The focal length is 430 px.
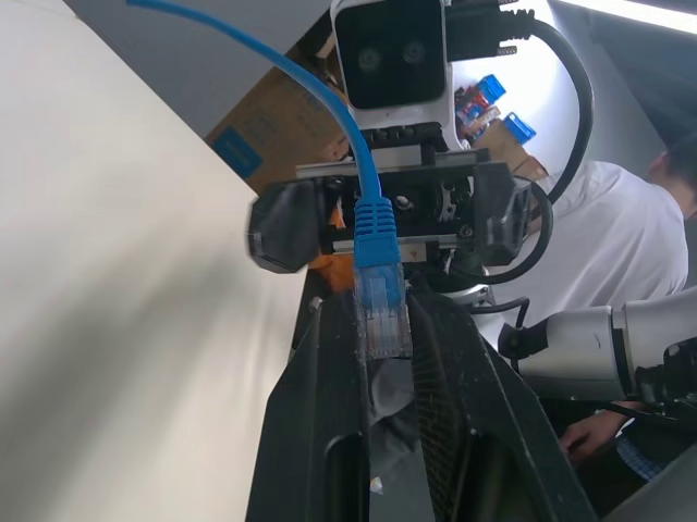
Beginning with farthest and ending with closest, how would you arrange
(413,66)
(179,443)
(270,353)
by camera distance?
(270,353) → (179,443) → (413,66)

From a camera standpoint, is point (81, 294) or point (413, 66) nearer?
point (413, 66)

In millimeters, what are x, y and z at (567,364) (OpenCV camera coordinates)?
(144, 67, 279)

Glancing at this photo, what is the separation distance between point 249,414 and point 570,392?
219 millimetres

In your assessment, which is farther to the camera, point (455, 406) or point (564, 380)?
point (564, 380)

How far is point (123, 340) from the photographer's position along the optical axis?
25.3 centimetres

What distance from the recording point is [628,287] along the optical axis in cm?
91.5

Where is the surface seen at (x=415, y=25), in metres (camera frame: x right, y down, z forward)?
(0.024, -0.084, 0.150)

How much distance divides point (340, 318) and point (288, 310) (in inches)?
14.95

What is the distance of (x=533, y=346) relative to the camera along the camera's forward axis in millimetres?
292

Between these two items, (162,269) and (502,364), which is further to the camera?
(162,269)

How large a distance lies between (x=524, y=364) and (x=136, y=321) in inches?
10.17

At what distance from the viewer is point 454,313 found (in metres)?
0.082

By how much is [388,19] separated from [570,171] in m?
0.105

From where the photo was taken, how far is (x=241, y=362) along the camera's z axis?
1.085ft

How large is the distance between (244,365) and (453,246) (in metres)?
0.218

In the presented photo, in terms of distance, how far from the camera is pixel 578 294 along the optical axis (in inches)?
35.97

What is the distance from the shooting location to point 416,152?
174 millimetres

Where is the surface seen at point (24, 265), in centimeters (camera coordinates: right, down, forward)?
(-17.5, 0.2, 22.9)

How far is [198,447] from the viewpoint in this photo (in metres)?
0.248

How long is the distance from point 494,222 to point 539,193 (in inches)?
3.49

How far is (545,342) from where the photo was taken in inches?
11.36

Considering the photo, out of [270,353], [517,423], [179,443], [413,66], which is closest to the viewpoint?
[517,423]
